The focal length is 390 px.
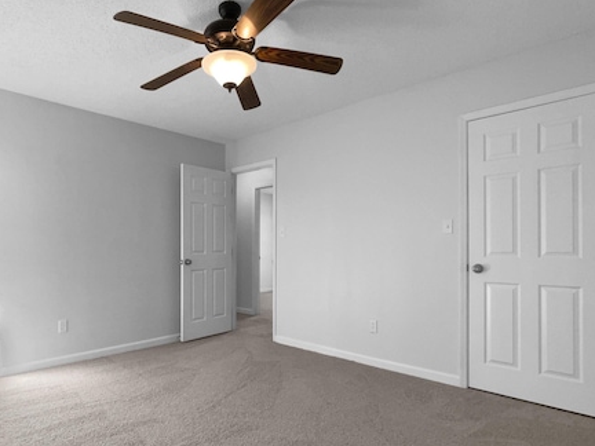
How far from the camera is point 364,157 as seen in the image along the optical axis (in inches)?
156

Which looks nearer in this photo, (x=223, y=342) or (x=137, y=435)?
(x=137, y=435)

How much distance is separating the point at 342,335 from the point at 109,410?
2.31 meters

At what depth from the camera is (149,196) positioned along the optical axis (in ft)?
14.3

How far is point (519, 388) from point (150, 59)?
12.0 ft

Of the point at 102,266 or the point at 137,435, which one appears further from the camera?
the point at 102,266

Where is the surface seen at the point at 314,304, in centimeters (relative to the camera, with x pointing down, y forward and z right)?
(89, 431, 16)

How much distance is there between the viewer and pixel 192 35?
1.95 meters

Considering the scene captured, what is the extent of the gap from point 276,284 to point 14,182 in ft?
9.52

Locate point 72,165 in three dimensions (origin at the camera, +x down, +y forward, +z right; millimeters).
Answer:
(-574, 3684, -2268)

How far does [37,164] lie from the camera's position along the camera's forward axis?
135 inches

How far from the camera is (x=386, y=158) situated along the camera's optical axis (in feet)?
12.5

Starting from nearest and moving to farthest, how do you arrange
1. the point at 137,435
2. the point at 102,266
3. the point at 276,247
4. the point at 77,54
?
the point at 137,435 → the point at 77,54 → the point at 102,266 → the point at 276,247

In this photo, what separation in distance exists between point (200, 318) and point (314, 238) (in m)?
1.72

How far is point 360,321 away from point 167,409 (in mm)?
2025

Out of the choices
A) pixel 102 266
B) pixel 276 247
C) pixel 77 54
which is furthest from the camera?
pixel 276 247

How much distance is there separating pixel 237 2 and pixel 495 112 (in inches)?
84.8

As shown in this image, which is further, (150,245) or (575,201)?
(150,245)

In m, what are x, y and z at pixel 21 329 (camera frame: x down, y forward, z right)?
(0.97, 3.26, -2.51)

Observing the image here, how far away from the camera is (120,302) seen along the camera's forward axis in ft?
13.2

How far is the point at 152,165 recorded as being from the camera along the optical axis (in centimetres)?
441

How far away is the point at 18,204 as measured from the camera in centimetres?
328

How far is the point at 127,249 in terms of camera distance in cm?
412
